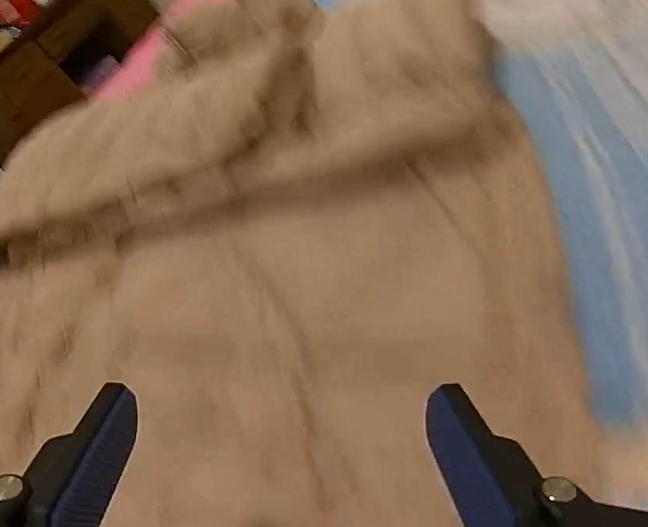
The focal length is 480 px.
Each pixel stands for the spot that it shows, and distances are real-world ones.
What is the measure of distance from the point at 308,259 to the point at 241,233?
5.2 cm

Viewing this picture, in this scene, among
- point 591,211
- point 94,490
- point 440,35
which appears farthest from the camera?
point 440,35

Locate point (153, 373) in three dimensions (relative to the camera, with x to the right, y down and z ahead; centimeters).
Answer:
(-8.5, 5.6, 23.1)

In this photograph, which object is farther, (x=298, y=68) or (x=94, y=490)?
(x=298, y=68)

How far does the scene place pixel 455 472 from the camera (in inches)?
3.65

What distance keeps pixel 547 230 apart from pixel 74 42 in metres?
2.108

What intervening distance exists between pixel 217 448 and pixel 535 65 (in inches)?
11.81

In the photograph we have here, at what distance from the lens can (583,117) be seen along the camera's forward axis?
243 millimetres

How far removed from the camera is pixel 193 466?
0.599 ft

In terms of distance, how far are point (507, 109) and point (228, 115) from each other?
0.561 feet

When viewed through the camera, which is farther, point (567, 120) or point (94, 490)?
point (567, 120)

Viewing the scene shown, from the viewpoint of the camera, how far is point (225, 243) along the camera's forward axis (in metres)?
0.274

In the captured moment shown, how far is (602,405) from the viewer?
159 mm

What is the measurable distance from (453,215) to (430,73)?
93 mm

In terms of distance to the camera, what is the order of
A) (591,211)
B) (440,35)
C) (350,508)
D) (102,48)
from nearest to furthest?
(350,508) → (591,211) → (440,35) → (102,48)

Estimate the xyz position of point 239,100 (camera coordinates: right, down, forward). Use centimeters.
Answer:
(-5.4, -10.6, 30.2)

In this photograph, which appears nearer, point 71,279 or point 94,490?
point 94,490

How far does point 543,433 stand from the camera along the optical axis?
0.491ft

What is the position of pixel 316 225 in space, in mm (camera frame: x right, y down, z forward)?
(-4, -20, 257)

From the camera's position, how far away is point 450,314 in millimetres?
193

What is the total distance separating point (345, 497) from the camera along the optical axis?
155mm

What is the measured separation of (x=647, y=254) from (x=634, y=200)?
3.2 centimetres

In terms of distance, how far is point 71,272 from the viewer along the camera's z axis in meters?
0.340
